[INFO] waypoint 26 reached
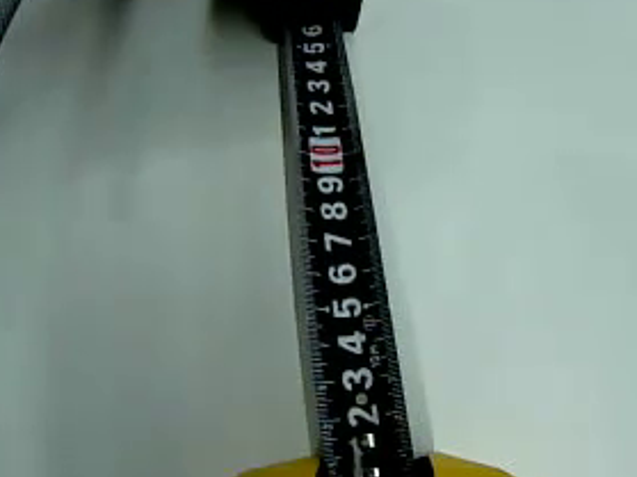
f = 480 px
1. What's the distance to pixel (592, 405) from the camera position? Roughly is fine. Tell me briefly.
Roughly 0.12m from the viewpoint.
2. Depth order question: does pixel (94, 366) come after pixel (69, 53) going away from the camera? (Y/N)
N
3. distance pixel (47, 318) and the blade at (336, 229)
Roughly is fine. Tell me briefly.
That's roughly 0.11m.
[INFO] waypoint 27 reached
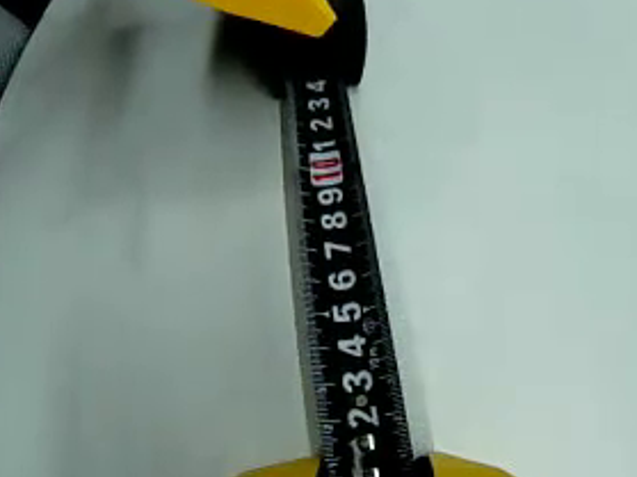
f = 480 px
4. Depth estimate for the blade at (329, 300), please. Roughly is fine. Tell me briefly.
It's 0.13m away.
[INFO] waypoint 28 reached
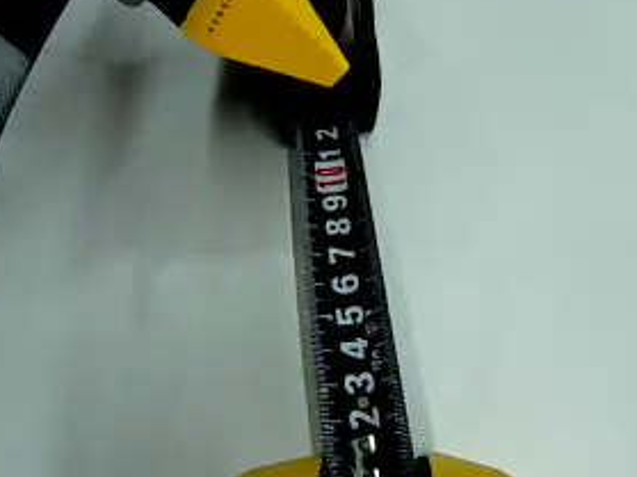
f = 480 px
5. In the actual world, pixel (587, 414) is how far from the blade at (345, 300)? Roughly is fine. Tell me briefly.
Just about 0.08m.
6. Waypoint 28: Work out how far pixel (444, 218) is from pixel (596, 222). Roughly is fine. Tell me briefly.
Looks like 0.05m.
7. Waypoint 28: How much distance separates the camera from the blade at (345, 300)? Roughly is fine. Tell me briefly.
It's about 0.13m away.
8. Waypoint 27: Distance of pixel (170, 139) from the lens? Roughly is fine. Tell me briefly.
About 0.19m.
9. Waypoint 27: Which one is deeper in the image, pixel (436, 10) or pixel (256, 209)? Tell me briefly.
Farther: pixel (436, 10)
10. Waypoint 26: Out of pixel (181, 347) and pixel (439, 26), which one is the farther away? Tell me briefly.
Pixel (439, 26) is further.
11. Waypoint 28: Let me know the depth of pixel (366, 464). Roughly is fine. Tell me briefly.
It's 0.11m away.
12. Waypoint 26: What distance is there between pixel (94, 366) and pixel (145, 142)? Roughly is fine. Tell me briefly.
Close to 0.09m.
